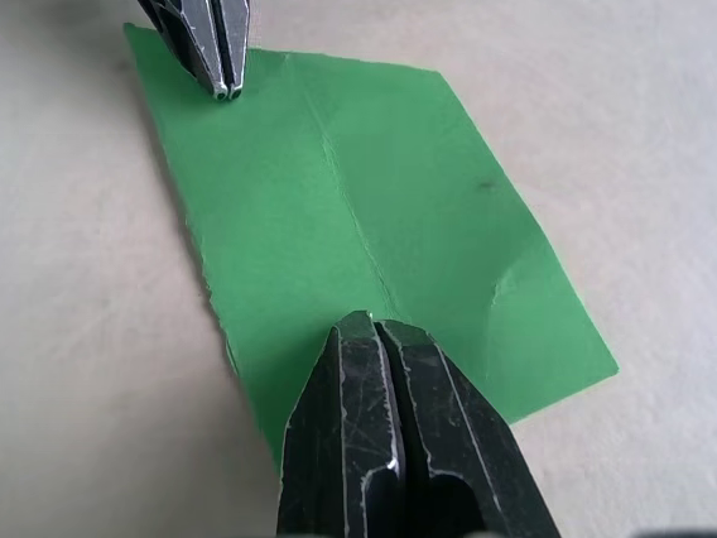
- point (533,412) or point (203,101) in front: point (533,412)
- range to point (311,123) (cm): 13.4
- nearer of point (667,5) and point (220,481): point (220,481)
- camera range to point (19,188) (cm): 11.9
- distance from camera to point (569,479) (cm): 9.4
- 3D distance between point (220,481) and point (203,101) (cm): 9.7
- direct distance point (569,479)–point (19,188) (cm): 14.0
